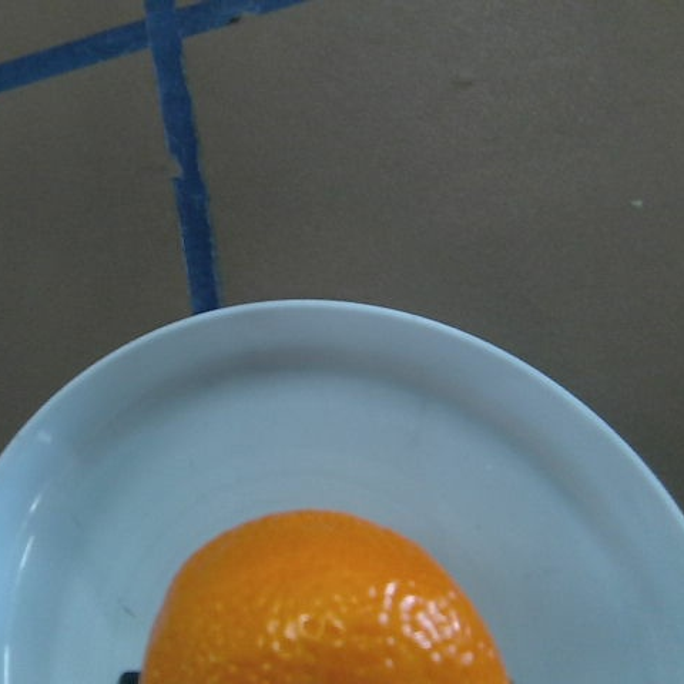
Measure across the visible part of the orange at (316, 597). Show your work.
Real span ≈ 6.2 cm
Opposite edges: (167, 597), (465, 597)
Apparent span = 465 − 167 = 298 px
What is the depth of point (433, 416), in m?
0.167
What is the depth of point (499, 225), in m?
0.174
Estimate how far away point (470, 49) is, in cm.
18.1
